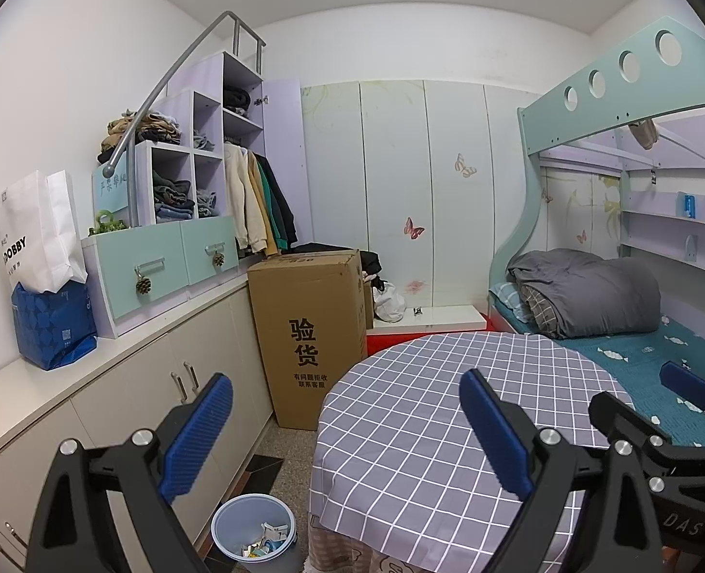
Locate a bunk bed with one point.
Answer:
[632, 337]

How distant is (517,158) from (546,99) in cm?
50.6

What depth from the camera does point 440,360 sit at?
59.2cm

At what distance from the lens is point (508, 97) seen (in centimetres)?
146.0

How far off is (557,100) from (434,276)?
4.264 ft

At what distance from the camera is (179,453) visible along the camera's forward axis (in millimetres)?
62

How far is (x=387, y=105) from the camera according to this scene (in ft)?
5.234

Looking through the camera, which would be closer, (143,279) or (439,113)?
(143,279)

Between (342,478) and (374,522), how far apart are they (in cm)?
7.7

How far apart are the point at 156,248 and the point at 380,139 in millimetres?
1405

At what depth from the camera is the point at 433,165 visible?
1.659m

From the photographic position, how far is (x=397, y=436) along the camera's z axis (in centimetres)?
38.9

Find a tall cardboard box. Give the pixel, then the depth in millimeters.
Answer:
(311, 332), 1225 millimeters

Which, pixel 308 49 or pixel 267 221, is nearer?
pixel 267 221

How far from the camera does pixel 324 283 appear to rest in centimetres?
116.0

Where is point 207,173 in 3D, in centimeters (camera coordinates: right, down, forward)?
(-69.2, -54.4, 122.8)

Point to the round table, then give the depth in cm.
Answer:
[439,434], 38.0 cm

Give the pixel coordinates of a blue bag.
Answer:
[52,320]

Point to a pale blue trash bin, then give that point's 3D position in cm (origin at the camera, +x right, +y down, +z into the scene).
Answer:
(253,540), at (-33.5, 87.2, 69.6)

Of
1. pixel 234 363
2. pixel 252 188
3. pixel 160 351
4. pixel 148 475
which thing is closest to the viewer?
pixel 148 475

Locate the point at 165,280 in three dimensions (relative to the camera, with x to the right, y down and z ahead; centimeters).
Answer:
(-62.5, -2.3, 85.1)

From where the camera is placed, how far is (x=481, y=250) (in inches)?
68.72
